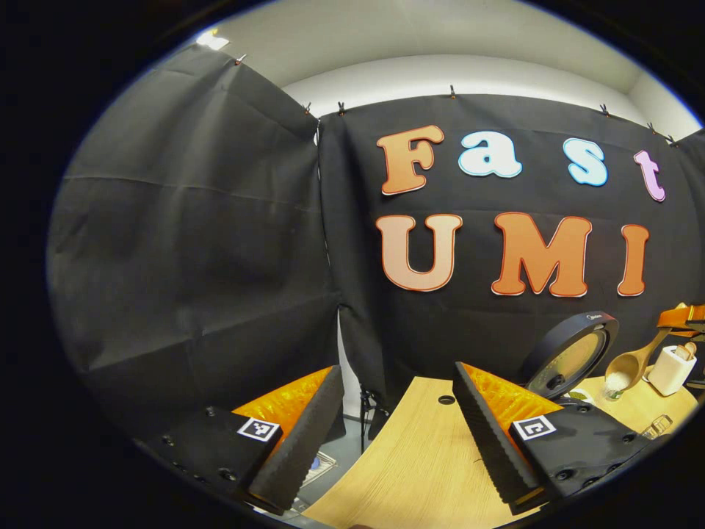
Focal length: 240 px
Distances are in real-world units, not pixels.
Measure point (392, 244) to point (290, 319), straight line.
50.8 cm

Let me know the depth of point (277, 358).
69.3 cm

For the log: distance between point (414, 372) and point (449, 433)?
53.3 cm

